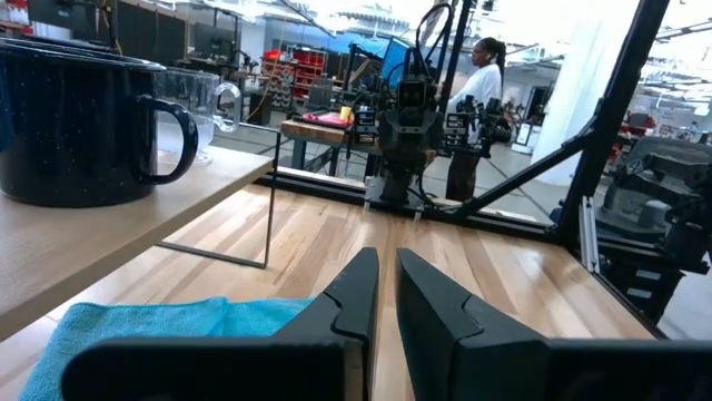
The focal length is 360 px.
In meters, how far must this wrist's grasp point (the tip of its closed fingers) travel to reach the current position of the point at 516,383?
0.07

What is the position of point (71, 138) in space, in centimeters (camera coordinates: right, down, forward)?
(-16.2, -3.7, 20.2)

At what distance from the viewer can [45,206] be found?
21.2 centimetres

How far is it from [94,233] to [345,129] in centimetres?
169.8

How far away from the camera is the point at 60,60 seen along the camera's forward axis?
0.613 feet

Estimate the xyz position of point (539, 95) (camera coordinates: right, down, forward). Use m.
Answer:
(2.090, -1.253, 4.144)

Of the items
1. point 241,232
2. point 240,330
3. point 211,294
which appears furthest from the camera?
point 241,232

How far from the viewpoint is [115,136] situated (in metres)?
0.21

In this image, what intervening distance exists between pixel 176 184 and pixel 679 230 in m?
0.87

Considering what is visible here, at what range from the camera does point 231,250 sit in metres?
0.51

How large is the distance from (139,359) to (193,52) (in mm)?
5227

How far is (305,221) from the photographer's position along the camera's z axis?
65.6 centimetres

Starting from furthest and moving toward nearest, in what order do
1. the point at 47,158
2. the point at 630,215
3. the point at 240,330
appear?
the point at 630,215 > the point at 240,330 > the point at 47,158

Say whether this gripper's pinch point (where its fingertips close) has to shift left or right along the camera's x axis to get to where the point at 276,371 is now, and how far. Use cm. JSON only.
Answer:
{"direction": "left", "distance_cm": 1.8}

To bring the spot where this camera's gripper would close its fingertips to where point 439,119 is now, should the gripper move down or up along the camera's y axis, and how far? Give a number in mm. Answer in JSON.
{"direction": "up", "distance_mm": 153}

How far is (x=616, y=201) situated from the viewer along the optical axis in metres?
2.61

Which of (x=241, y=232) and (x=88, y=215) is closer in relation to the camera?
(x=88, y=215)

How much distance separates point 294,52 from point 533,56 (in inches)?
111.54

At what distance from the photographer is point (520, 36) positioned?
13.690 feet

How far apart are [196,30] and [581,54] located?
440.1 cm

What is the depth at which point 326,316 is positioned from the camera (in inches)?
2.52

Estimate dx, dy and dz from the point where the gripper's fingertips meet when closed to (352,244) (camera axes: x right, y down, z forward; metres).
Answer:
(-0.021, 0.048, 0.480)

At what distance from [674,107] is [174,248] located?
16.009 feet

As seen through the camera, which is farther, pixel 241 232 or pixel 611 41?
pixel 611 41

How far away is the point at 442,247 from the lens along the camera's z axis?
2.071ft

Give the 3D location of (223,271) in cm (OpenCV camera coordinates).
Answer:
(-17.0, 8.5, 45.2)

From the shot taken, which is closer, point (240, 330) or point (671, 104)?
point (240, 330)
